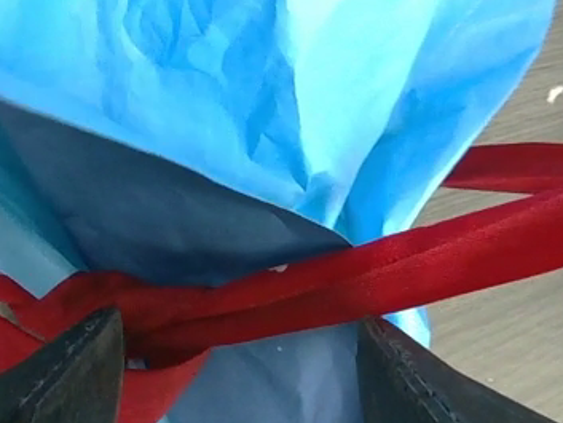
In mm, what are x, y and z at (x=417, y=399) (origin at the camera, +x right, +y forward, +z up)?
(19, 97, -27)

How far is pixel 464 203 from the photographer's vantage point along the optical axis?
29.1 cm

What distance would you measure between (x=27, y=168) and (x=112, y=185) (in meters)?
0.02

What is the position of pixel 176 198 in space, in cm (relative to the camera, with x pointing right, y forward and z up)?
(-2.2, 14.1, 0.3)

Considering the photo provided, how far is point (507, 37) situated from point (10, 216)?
0.455ft

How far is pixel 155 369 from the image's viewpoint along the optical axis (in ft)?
0.49

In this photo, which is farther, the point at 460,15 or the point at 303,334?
the point at 460,15

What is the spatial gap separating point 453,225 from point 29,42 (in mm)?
89

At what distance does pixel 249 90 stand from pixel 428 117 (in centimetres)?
7.3

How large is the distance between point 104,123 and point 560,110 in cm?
24.3

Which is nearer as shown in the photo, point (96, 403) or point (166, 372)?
point (96, 403)

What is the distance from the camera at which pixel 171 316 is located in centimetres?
14.2

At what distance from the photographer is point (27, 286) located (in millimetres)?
145

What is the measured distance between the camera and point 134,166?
0.457 ft

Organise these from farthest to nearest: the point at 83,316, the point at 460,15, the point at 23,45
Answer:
1. the point at 460,15
2. the point at 83,316
3. the point at 23,45

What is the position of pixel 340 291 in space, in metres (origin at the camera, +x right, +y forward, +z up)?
(0.012, 0.139, -0.016)

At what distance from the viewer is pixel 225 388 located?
15.9 centimetres

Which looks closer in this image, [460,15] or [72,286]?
[72,286]

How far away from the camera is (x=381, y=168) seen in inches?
7.17

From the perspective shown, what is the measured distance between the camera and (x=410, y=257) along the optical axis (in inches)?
5.57

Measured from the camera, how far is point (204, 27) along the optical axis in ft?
0.42

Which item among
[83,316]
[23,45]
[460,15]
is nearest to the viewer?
[23,45]
